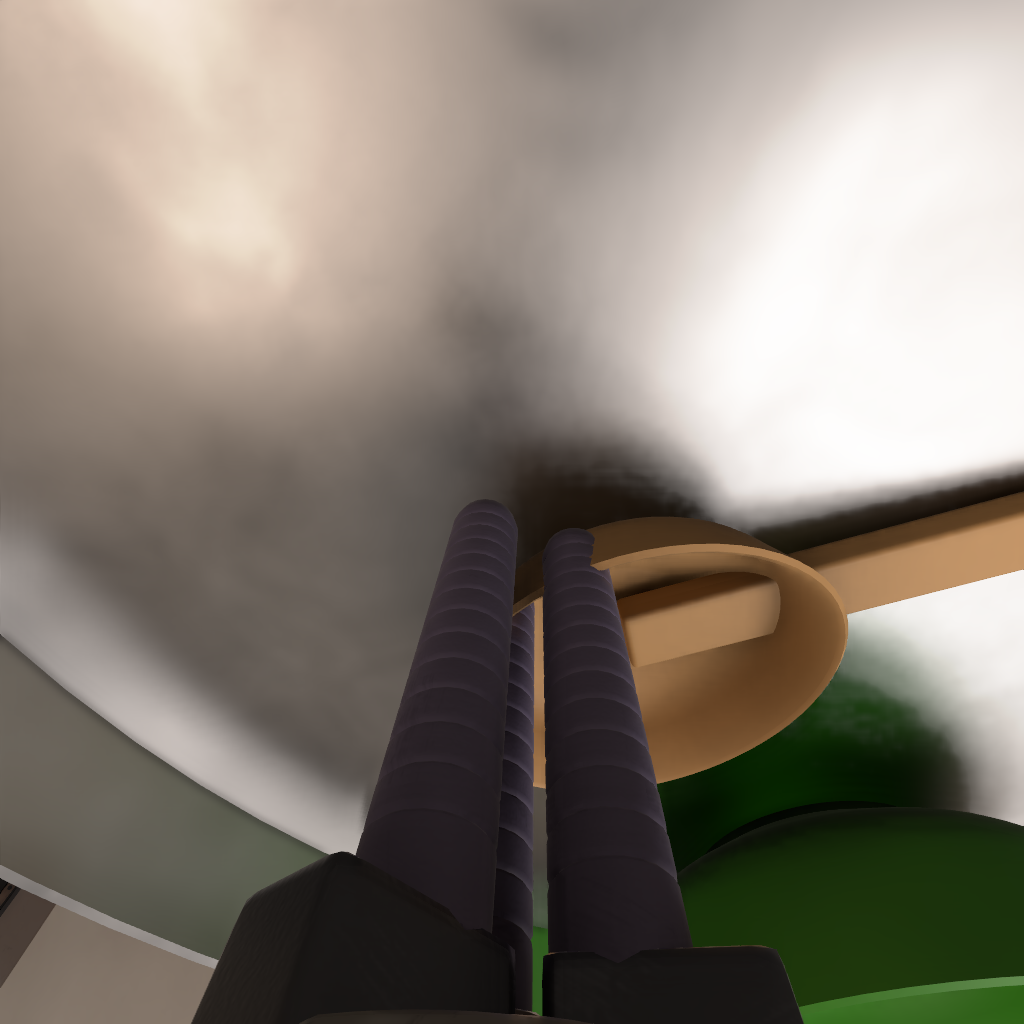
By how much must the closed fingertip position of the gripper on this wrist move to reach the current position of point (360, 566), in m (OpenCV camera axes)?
(-0.057, 0.009, 0.036)

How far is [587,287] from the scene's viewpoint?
0.427 ft

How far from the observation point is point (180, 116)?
0.368 feet

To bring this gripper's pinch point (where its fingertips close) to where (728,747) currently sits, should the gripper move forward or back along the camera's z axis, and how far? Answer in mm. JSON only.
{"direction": "forward", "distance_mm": 39}

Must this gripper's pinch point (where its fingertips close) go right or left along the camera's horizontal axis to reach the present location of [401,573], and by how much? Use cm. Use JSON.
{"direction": "left", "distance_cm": 4.3}

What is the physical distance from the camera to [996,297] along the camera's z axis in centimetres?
13.1

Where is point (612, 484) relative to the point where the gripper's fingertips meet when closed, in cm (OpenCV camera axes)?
(3.0, -2.0, 1.9)

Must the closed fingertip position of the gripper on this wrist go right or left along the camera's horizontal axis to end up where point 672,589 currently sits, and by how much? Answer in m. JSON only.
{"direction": "right", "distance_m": 0.049}

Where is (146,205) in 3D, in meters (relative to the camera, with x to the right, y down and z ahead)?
(-0.089, -0.075, 0.121)

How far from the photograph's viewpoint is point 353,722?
0.220 meters

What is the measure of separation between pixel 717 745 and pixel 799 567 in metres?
0.094

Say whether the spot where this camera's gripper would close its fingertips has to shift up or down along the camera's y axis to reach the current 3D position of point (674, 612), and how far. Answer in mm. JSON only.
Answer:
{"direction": "down", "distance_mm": 21}

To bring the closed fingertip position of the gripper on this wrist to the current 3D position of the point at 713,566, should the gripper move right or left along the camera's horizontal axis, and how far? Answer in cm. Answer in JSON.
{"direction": "right", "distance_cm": 6.2}

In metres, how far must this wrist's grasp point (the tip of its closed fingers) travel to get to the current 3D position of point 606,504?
0.039

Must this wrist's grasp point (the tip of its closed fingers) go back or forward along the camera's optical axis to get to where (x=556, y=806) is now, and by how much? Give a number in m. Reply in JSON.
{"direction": "back", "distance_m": 0.071}

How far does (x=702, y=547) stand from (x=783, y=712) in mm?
94

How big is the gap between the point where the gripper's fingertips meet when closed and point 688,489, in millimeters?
61

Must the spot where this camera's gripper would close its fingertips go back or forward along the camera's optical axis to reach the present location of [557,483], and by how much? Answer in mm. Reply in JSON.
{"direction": "forward", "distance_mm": 19}

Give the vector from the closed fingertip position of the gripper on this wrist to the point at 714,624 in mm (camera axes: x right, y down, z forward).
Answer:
(63, 26, 21)

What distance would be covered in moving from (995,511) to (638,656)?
0.116 m
